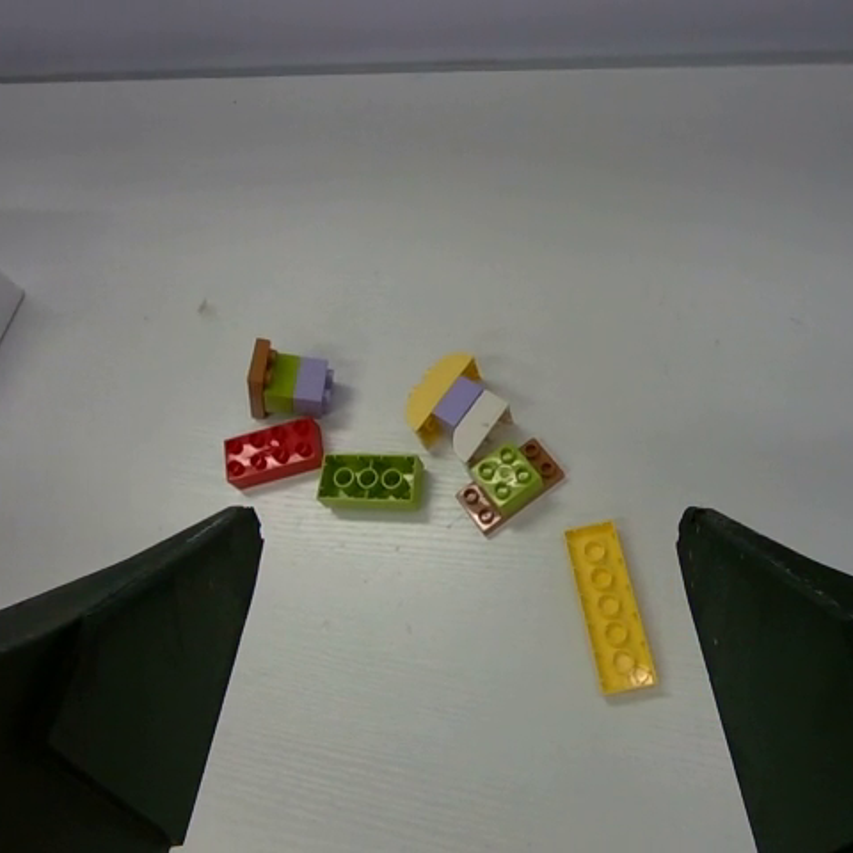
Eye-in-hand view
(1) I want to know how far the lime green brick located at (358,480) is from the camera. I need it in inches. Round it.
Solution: 18 inches
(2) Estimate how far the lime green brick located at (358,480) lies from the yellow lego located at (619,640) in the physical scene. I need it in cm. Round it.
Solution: 18 centimeters
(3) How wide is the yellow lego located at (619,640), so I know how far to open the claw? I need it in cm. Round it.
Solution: 3 centimeters
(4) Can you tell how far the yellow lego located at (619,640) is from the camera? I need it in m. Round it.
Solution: 0.39 meters
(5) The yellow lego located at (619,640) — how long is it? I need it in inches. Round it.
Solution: 4 inches
